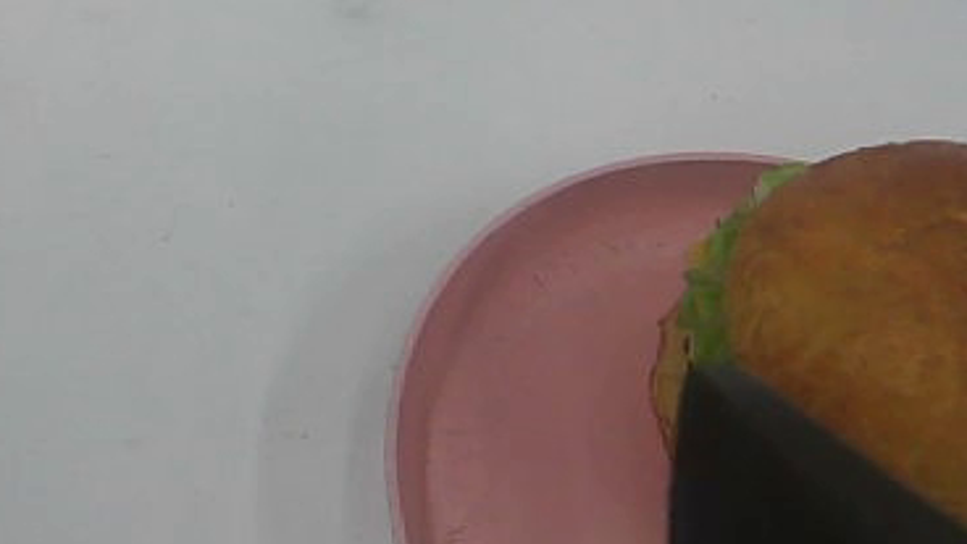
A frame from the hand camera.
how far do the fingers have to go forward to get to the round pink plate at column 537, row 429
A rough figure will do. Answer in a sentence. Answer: To be level with the round pink plate at column 537, row 429, the gripper must still advance 22 centimetres.
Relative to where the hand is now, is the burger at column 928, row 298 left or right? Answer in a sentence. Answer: In the photo, the burger at column 928, row 298 is found to the right of the gripper.
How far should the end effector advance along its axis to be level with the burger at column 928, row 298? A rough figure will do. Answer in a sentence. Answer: Moving straight along its axis, the tool tip reaches the level of the burger at column 928, row 298 after 15 centimetres.
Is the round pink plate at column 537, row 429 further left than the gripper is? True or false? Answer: false
